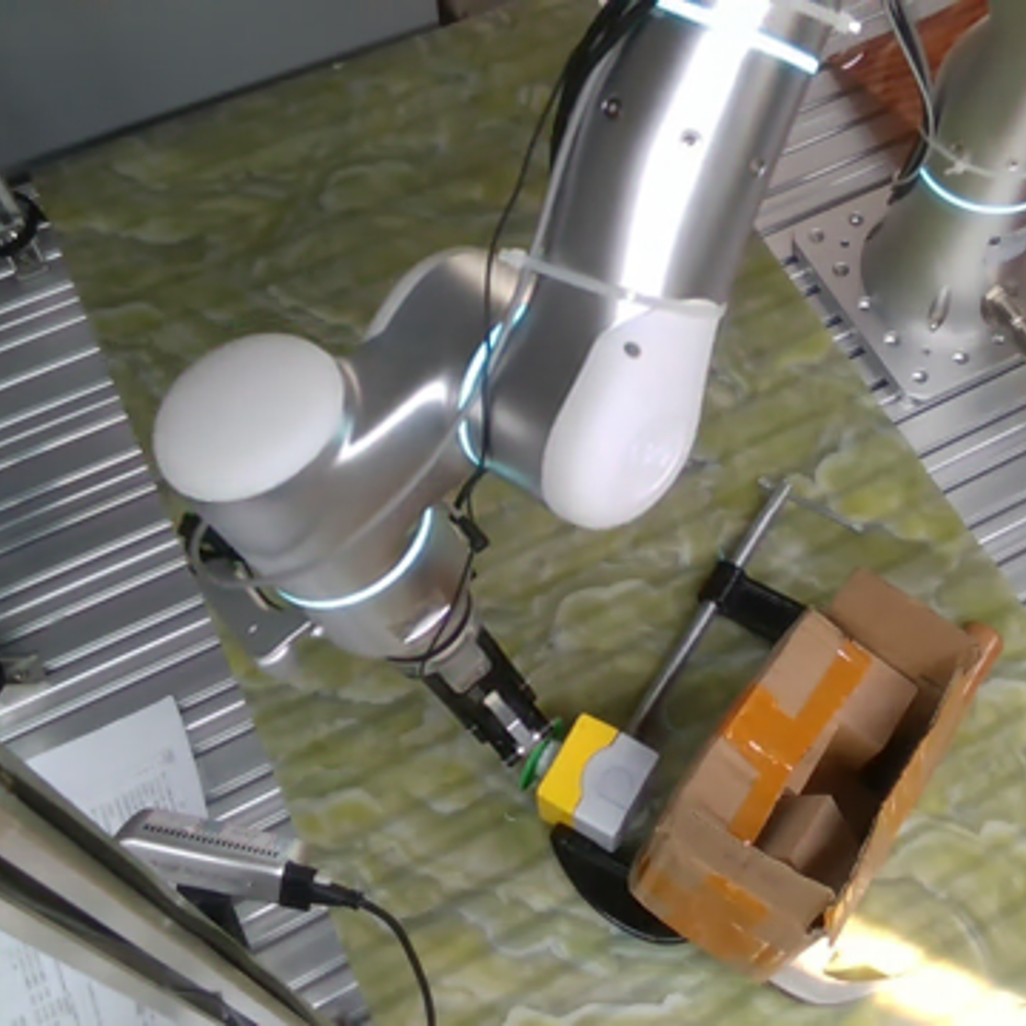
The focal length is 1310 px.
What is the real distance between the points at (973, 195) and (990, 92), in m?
0.103
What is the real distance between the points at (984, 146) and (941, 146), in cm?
4.3
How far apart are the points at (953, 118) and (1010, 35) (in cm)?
9.6
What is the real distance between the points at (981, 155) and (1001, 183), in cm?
3.4
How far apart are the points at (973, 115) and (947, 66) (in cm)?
4.6
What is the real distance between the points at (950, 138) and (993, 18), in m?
0.114
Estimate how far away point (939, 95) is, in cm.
103.7
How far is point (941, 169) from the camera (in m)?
1.071
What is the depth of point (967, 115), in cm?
101.2
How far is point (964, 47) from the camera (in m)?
0.996
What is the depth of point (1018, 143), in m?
1.013
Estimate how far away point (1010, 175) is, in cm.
104.3
